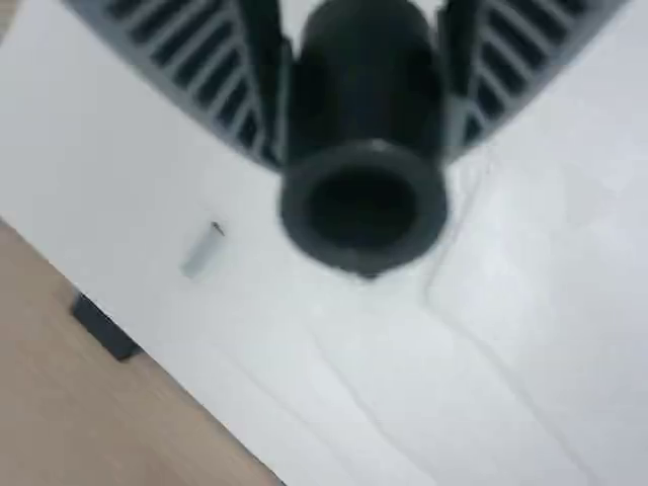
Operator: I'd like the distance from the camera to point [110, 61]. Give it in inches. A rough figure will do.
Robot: 13 inches.
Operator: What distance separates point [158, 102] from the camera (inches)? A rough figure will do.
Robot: Looks like 13 inches.
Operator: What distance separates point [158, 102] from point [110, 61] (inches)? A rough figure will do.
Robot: That's roughly 2 inches.
